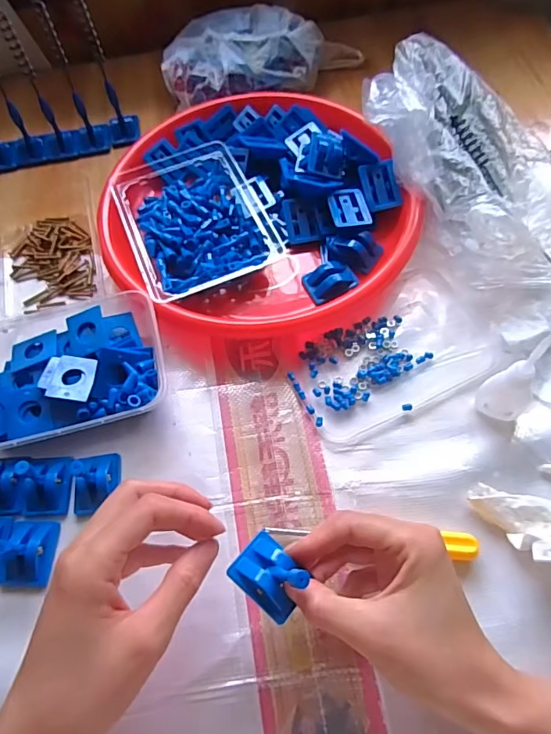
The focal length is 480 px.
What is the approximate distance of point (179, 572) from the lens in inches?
9.95

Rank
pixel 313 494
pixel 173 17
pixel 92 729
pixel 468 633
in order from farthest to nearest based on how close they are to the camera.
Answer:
1. pixel 173 17
2. pixel 313 494
3. pixel 468 633
4. pixel 92 729

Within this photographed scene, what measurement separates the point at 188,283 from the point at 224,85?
25.9cm

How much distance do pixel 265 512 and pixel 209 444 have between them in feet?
0.233

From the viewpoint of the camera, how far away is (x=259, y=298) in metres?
0.471

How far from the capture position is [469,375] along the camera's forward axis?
0.396m

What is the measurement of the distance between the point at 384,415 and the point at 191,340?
0.594ft

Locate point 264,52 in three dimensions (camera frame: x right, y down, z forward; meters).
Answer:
(-0.013, -0.357, 0.555)

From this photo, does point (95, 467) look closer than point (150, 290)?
Yes

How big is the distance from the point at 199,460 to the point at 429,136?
0.330 metres

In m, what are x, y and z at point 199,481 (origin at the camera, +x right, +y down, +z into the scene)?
(-0.059, 0.089, 0.370)

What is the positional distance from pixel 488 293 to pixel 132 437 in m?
0.330

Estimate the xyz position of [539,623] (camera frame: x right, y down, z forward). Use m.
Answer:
(0.171, 0.167, 0.308)

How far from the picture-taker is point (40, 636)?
0.230m

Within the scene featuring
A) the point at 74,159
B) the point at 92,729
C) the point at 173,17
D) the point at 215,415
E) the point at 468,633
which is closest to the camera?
the point at 92,729

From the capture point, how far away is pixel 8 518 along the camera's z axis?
36.7cm

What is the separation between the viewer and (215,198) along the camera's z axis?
19.10 inches

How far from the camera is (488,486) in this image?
0.343 meters

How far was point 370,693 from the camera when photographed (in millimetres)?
295

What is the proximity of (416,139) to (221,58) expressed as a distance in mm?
265

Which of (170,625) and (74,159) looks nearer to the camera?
(170,625)

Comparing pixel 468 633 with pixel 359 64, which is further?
pixel 359 64

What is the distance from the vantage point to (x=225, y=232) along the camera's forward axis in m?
0.466
